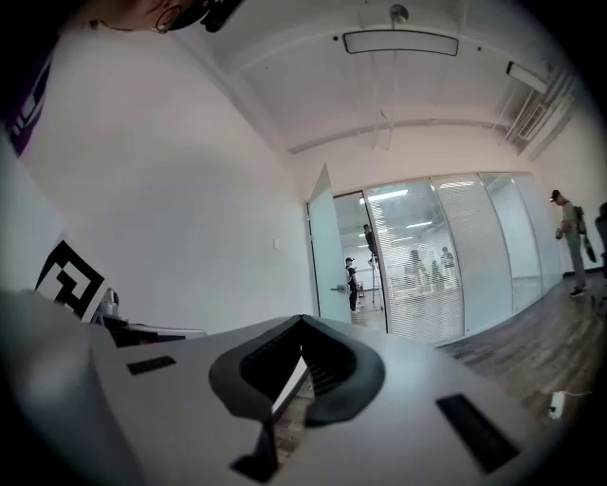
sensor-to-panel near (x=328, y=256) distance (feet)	5
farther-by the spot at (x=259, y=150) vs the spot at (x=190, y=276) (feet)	2
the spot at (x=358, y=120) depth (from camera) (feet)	6
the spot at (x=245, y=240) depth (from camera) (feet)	3
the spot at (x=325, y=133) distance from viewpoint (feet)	7
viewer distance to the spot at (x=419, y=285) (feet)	5
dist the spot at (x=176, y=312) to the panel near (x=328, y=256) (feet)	4
